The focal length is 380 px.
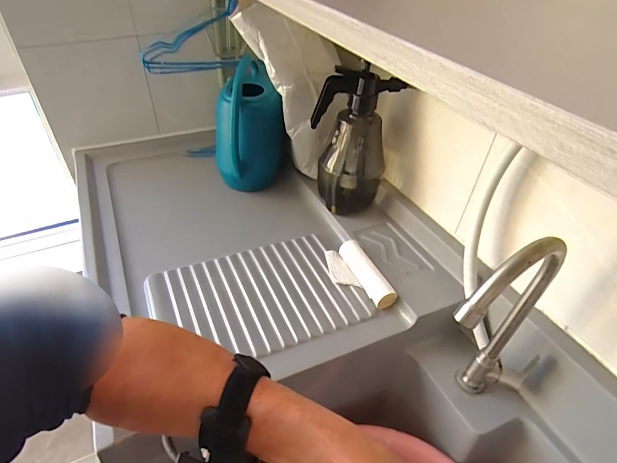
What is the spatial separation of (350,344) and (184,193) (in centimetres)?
52.0

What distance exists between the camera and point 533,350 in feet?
1.777

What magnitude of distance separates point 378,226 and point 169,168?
0.547m

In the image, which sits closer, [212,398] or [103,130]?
[212,398]

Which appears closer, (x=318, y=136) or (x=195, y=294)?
(x=195, y=294)

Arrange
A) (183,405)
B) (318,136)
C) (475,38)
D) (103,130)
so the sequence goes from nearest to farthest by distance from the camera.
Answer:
1. (183,405)
2. (318,136)
3. (475,38)
4. (103,130)

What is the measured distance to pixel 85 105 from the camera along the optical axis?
1087mm

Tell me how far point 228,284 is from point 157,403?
0.410 metres

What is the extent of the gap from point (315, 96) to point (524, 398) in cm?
58.5

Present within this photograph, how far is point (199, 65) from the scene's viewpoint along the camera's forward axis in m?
0.862

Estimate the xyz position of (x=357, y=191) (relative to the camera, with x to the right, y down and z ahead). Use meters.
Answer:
(0.097, -0.080, 0.764)

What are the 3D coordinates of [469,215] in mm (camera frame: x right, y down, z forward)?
(262, -26, 640)

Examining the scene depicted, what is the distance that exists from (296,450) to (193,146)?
861mm

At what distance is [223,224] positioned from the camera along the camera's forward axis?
0.821m

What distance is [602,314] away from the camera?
49.3cm

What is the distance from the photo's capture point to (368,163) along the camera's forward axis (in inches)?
27.24

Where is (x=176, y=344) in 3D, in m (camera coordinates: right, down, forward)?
(-0.101, 0.086, 0.283)

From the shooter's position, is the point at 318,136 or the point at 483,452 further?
the point at 318,136

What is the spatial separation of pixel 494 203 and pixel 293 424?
0.465 meters

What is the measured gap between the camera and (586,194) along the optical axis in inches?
18.77

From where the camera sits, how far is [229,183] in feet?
2.678

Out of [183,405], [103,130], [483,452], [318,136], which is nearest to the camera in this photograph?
[183,405]

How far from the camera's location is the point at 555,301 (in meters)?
0.548
